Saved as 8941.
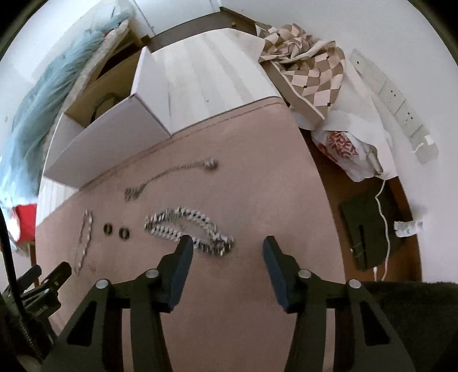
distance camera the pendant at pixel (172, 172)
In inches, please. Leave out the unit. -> 6.5
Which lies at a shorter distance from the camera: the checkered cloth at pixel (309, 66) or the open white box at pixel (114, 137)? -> open white box
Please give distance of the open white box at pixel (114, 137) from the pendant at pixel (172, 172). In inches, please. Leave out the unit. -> 2.8
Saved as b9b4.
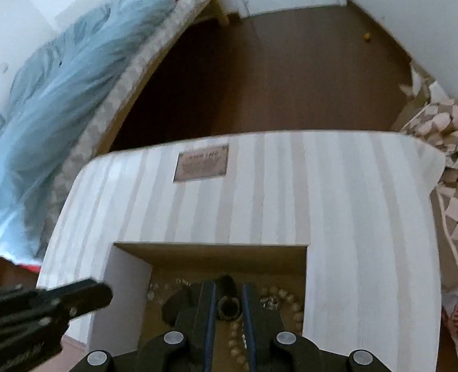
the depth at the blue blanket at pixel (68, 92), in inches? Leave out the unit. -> 19.5
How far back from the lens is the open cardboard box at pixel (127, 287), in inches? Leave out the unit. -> 8.6
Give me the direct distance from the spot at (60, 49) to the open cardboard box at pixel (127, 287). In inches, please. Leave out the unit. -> 79.2
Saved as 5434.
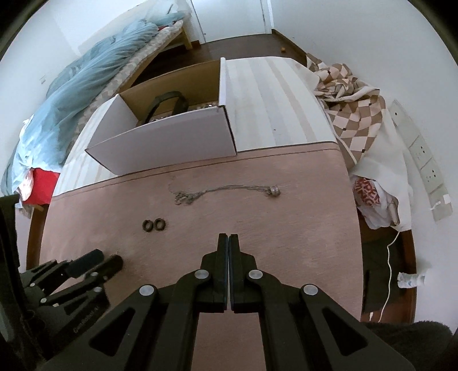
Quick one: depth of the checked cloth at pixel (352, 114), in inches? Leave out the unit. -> 18.6
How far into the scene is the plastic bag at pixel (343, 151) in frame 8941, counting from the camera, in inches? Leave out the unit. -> 16.1
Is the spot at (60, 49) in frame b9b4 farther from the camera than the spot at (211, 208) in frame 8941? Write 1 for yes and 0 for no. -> 1
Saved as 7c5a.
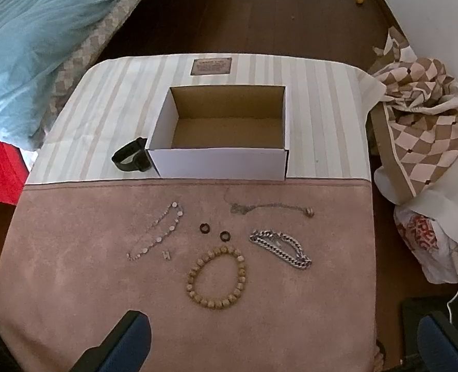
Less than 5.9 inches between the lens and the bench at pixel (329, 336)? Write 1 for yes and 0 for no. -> 0
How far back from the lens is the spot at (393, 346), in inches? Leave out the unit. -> 26.1
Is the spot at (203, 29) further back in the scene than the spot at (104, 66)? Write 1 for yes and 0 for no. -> 1
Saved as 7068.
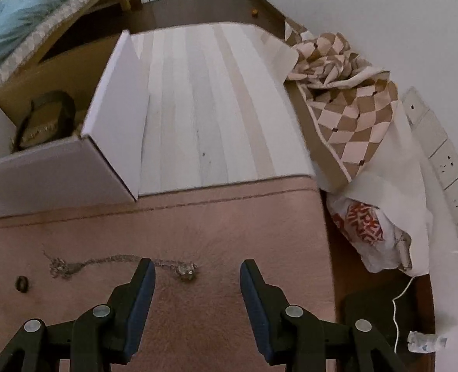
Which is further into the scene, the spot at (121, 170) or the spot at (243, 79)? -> spot at (243, 79)
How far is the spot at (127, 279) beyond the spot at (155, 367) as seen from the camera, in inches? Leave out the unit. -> 1.0
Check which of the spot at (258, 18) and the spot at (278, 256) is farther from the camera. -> spot at (258, 18)
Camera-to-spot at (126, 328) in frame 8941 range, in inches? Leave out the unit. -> 5.0
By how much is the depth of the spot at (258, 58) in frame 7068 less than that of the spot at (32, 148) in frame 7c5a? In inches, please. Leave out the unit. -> 13.7
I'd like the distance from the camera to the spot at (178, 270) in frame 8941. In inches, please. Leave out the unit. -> 3.2
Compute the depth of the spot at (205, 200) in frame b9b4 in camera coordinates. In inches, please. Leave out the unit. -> 11.5
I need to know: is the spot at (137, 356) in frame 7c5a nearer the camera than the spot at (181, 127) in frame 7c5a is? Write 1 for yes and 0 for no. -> 1
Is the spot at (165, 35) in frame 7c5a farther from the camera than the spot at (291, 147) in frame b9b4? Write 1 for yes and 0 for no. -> 1
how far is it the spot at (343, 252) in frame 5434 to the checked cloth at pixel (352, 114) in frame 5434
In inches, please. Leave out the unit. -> 23.5
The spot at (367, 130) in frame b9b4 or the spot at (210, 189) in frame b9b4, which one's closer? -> spot at (210, 189) in frame b9b4
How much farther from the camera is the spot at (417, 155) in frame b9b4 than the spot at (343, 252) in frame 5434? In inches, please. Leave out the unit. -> 4.2
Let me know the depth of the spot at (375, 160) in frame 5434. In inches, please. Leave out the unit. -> 16.3
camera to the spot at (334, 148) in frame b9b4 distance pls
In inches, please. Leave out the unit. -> 10.7
